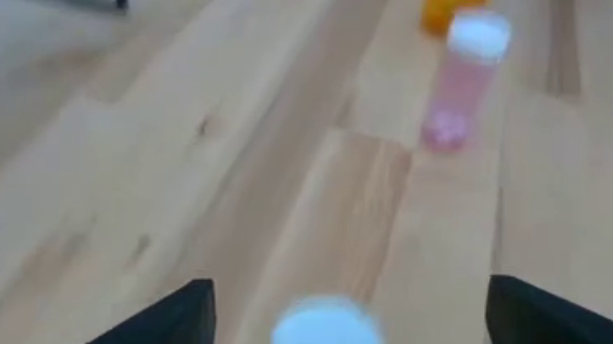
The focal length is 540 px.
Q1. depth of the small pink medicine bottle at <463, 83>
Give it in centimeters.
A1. That's 24.9 centimeters.

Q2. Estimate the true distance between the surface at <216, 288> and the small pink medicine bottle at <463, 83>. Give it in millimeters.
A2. It's about 144 millimeters.

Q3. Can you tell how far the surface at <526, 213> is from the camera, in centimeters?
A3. About 24.8 centimeters.

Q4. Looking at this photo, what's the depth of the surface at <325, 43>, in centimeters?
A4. 33.6 centimeters from the camera.

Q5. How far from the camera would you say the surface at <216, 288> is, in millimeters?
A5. It's roughly 204 millimeters from the lens.

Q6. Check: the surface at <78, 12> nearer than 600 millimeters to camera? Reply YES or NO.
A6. YES.

